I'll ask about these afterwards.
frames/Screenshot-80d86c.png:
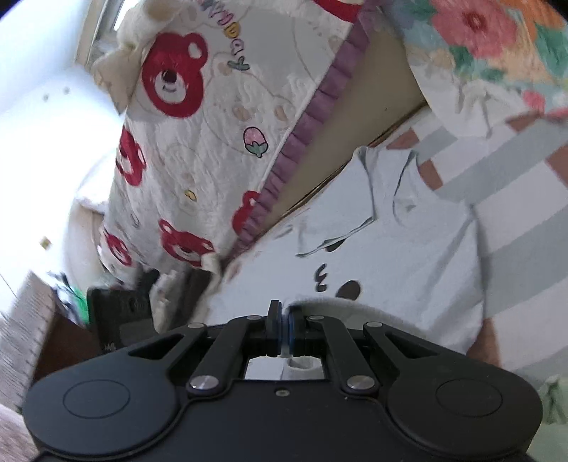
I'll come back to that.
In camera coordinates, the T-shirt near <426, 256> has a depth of 0.259 metres.
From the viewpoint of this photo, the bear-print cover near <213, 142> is 0.606 metres away.
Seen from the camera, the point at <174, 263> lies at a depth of 1.047 metres.
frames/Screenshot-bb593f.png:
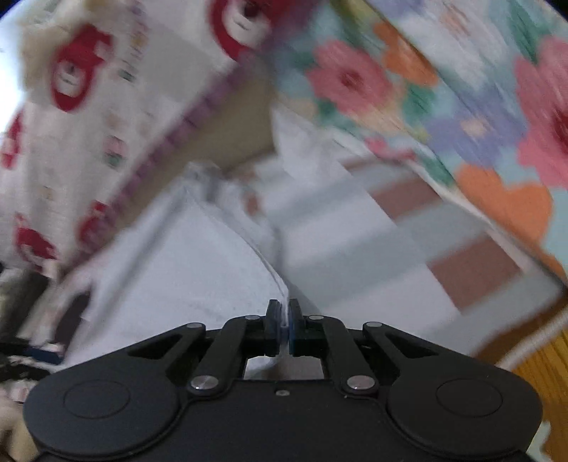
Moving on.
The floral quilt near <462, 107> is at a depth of 0.251 metres.
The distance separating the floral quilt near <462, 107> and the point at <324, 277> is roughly 0.288 metres.
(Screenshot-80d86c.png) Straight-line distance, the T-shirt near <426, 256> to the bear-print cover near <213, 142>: 0.545 metres.
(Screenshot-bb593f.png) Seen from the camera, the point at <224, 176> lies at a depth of 0.570 metres.
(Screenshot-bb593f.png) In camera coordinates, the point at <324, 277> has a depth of 0.230 metres.
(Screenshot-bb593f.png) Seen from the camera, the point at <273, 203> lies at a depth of 0.369 metres.
